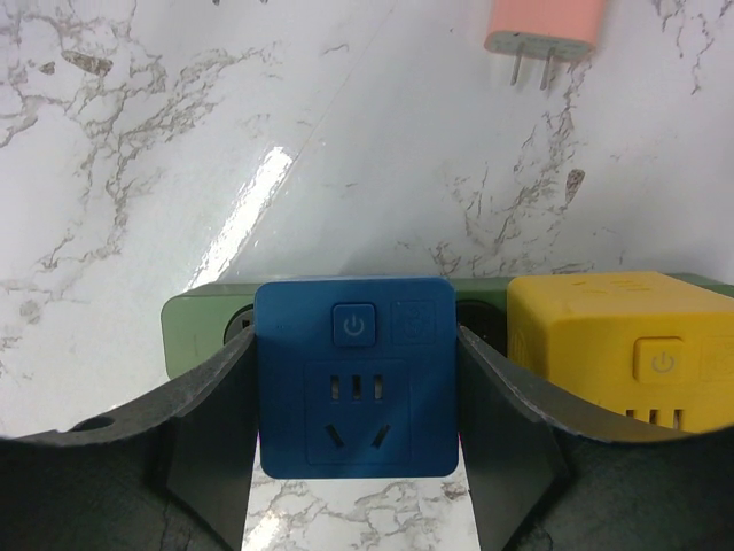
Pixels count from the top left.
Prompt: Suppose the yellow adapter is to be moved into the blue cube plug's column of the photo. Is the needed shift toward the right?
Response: no

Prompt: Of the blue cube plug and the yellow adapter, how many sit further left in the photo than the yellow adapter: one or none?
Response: one

